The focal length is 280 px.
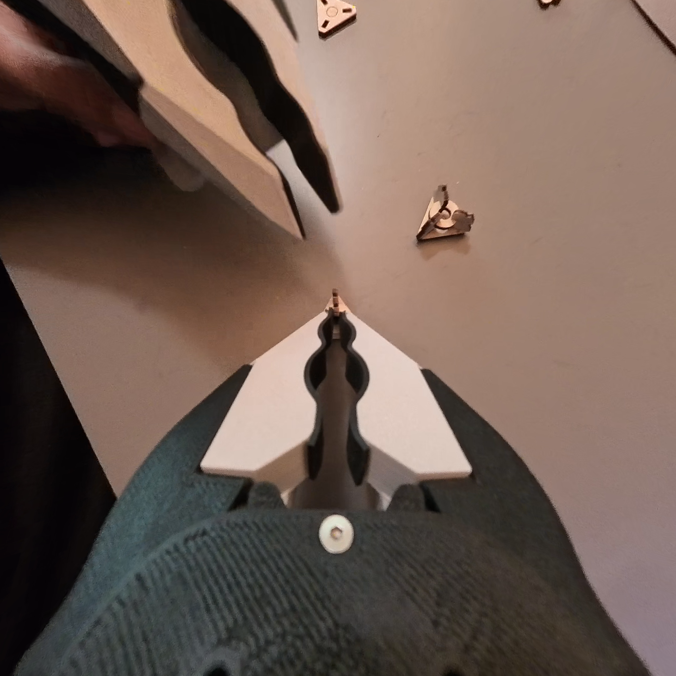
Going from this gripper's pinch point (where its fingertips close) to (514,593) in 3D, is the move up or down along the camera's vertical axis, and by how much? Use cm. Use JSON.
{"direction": "down", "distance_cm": 5.3}

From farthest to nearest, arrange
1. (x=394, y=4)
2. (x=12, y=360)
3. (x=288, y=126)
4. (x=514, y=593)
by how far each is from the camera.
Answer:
1. (x=394, y=4)
2. (x=12, y=360)
3. (x=288, y=126)
4. (x=514, y=593)

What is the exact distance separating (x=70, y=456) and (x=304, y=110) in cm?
22.6

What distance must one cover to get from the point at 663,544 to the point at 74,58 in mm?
347

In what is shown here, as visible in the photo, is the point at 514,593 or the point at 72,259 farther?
the point at 72,259

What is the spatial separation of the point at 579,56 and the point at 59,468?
41.6 centimetres

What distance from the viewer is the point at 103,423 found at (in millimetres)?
169

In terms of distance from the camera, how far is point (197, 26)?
11.3cm

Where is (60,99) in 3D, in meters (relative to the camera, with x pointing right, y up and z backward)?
(-0.105, 0.090, -0.107)

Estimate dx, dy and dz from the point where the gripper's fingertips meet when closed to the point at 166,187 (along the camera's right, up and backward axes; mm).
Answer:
(-112, 83, -32)

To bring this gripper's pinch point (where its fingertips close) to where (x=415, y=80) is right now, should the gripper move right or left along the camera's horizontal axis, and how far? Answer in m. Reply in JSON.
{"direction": "right", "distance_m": 0.051}

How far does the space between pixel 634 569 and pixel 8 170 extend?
0.446 meters

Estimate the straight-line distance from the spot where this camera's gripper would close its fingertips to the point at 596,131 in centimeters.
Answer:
20.2

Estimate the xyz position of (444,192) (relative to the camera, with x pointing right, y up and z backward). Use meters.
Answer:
(0.061, 0.083, -0.161)

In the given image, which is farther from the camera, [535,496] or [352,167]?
[352,167]

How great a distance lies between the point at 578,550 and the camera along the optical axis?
15.3 centimetres

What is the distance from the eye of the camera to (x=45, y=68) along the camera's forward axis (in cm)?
10.2

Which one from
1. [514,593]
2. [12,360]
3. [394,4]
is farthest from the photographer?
[394,4]

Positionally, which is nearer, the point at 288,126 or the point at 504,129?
the point at 288,126

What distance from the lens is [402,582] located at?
0.145 ft

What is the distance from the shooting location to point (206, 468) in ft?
0.211

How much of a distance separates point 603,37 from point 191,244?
0.301m

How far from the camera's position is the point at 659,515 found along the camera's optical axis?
15.4 cm

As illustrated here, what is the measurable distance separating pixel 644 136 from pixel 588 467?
207 millimetres

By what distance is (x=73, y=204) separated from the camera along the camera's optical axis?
18.5cm

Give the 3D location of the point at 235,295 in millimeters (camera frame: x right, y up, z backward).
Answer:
(-63, 26, -176)

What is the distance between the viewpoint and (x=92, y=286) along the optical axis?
0.179 m
